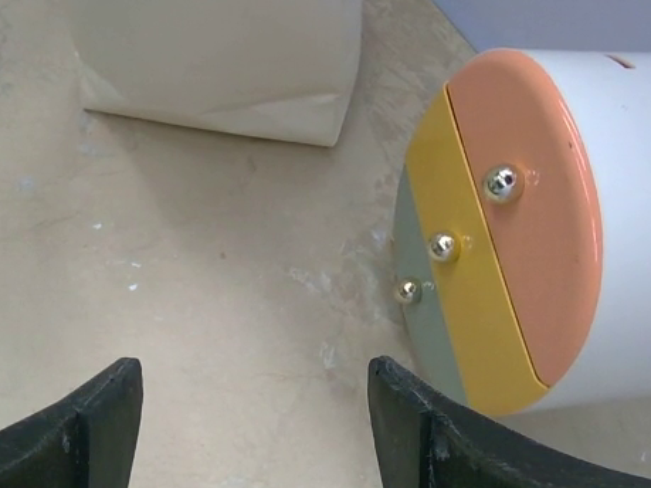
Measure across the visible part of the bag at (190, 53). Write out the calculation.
Actual span ≈ 25.6 cm
Endpoints: (78, 53), (359, 53)
Span in pixels = 359 − 78 = 281 px
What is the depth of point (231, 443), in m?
0.45
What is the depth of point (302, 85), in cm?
49.9
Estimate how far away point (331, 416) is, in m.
0.47
